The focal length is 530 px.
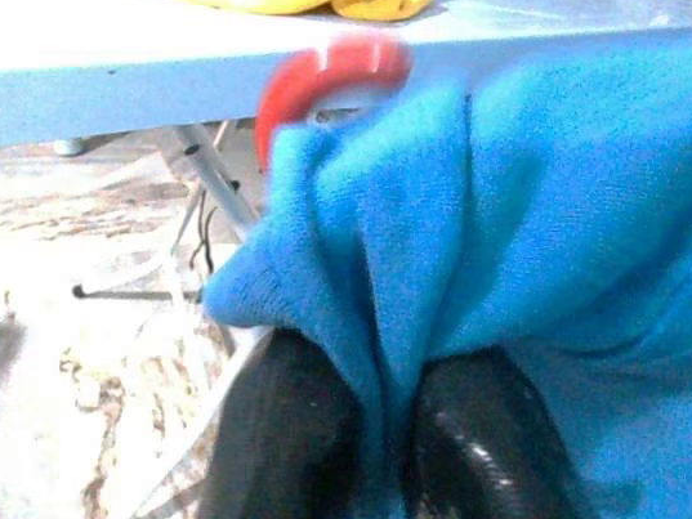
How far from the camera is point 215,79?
303mm

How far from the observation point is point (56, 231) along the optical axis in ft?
4.150

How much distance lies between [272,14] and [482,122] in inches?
13.41

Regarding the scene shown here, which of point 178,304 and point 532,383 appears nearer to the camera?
point 532,383

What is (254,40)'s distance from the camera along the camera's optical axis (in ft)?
1.020

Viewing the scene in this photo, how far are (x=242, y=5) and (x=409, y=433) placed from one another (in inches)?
14.07

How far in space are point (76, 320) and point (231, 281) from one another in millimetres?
1122

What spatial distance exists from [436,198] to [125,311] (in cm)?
112.8

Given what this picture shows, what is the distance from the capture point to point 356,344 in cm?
6.5

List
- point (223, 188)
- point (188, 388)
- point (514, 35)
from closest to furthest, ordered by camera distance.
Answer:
1. point (514, 35)
2. point (223, 188)
3. point (188, 388)

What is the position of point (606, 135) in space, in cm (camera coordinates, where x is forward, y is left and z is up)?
(6.3, -3.1, 1.5)

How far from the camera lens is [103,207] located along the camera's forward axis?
135.5 cm

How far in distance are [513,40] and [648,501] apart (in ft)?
1.159

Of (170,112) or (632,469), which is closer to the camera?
(632,469)

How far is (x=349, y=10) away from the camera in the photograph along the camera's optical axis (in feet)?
1.201

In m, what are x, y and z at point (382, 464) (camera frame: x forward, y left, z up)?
(0.068, -0.005, -0.027)

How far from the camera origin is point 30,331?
1.017 metres

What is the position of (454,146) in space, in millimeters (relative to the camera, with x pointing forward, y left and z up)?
(63, -13, 14)

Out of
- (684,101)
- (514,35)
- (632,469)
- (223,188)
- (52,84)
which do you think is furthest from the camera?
(223,188)

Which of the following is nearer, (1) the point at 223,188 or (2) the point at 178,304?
(1) the point at 223,188

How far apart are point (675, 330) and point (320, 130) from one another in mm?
58

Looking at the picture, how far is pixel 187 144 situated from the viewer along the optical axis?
0.562 meters

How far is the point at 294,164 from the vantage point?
0.066 m
